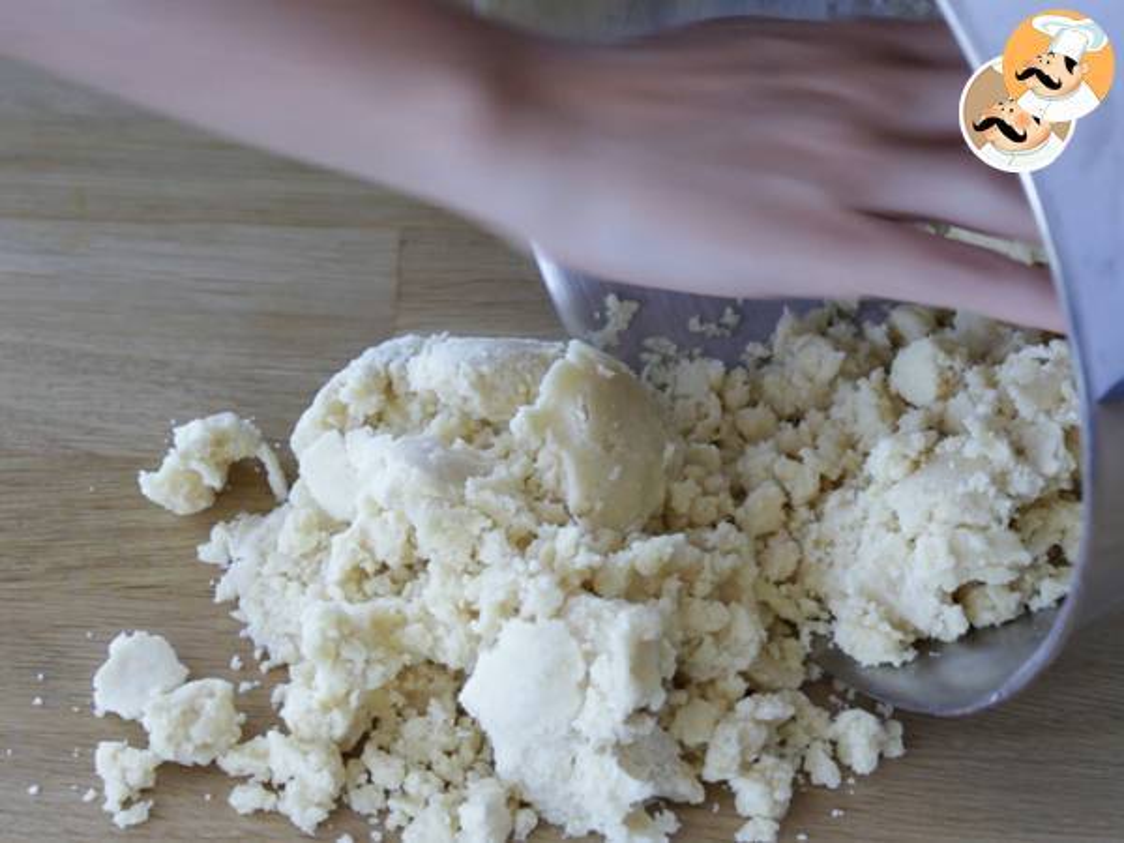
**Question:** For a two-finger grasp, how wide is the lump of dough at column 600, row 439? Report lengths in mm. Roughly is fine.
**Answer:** 40 mm

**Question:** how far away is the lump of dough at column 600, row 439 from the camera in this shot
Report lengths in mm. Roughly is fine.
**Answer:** 747 mm

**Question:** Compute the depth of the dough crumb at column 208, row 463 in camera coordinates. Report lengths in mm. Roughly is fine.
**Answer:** 787 mm

